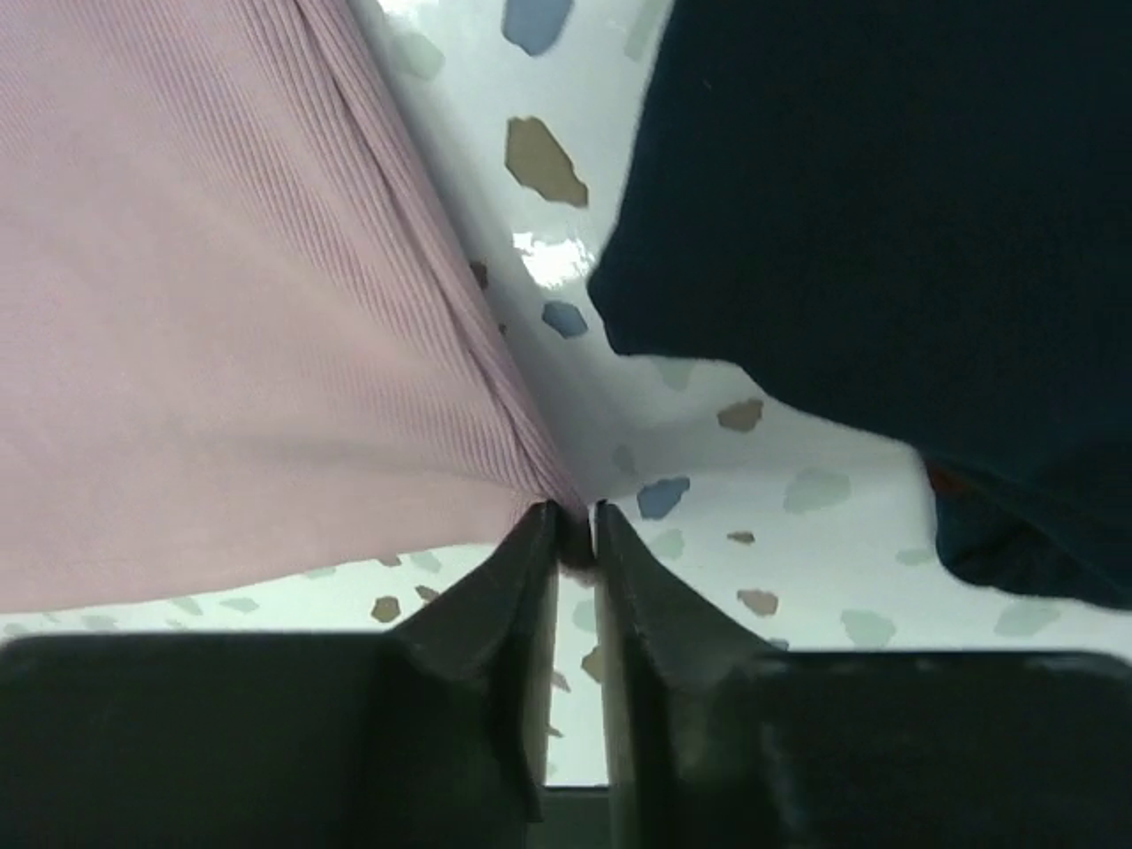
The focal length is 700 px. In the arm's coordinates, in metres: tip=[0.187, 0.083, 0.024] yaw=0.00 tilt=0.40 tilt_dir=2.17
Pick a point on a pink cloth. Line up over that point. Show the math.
Pink cloth: at (260, 381)
Where the gripper would land: (585, 488)
Gap right in the picture ≈ -0.079 m
Gap up in the picture ≈ 0.019 m
Picture right, in the arm's axes = (cos(yaw), sin(yaw)) = (cos(0.00), sin(0.00)) = (1.000, 0.000)
Picture up, in the arm's axes = (-sin(yaw), cos(yaw)) = (0.000, 1.000)
Move = gap right × picture right + gap up × picture up = -0.079 × (1.000, 0.000) + 0.019 × (0.000, 1.000) = (-0.079, 0.019) m
New position = tip + move = (0.187, 0.083) + (-0.079, 0.019) = (0.108, 0.102) m
Length of the move = √((-0.079)² + 0.019²) = 0.081 m
Lined up to begin with (within 0.02 m)? 0.081 ≥ 0.02, so no
